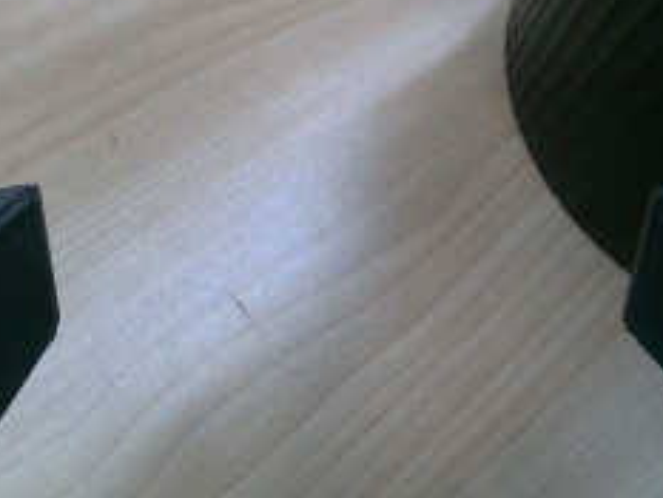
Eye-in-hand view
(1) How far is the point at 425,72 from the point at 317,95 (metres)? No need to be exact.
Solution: I get 0.04 m.
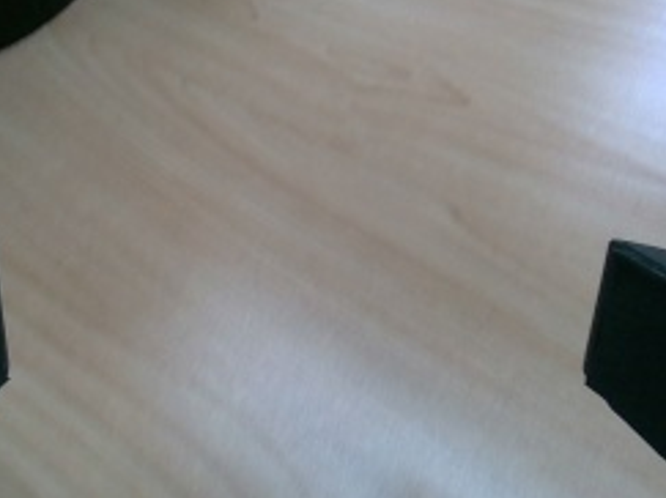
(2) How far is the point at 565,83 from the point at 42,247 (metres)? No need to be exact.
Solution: I get 0.20 m.
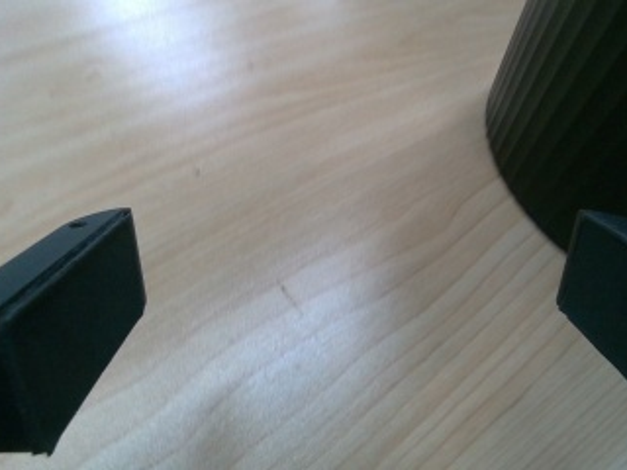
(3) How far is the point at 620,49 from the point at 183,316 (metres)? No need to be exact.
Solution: I get 0.17 m.
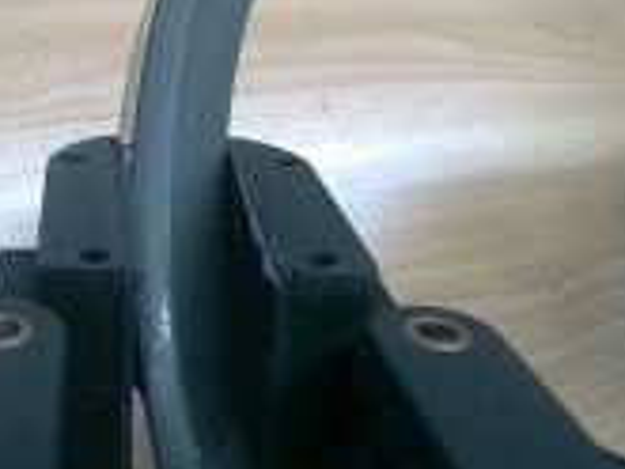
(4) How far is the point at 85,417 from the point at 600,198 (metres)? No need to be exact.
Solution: I get 0.32 m.
